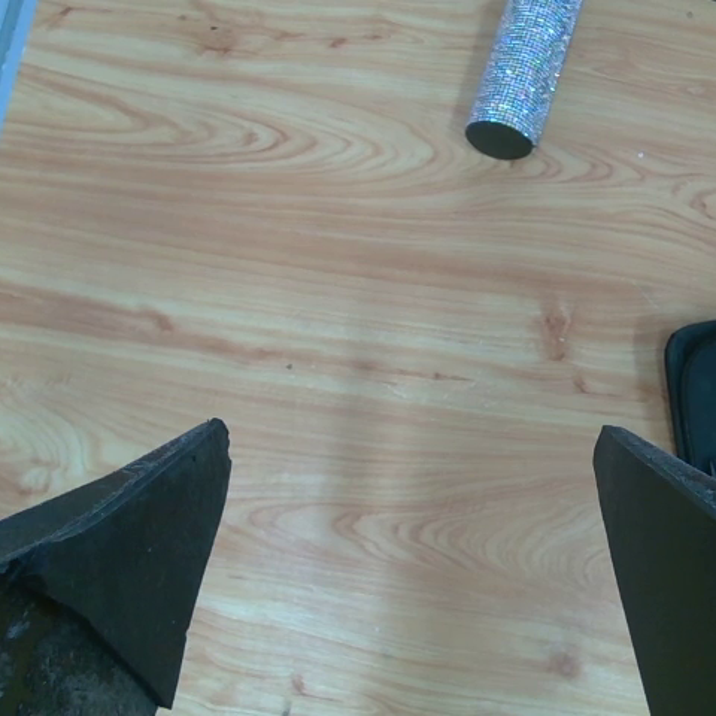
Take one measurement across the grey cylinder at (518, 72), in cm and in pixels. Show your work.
Real span ~ 3.8 cm
Edges: (488, 63), (556, 84)
Span in pixels = sqrt((556 - 488)**2 + (84 - 63)**2) = 71 px
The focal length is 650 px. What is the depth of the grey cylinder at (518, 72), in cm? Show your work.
Distance from the camera = focal length * real span / span in pixels = 650 * 3.8 / 71 = 34.8 cm
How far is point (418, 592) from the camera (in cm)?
32.3
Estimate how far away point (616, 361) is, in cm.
34.7
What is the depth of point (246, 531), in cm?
32.5
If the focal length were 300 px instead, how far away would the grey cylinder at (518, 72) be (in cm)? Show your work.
Distance from the camera = focal length * real span / span in pixels = 300 * 3.8 / 71 = 16.1 cm
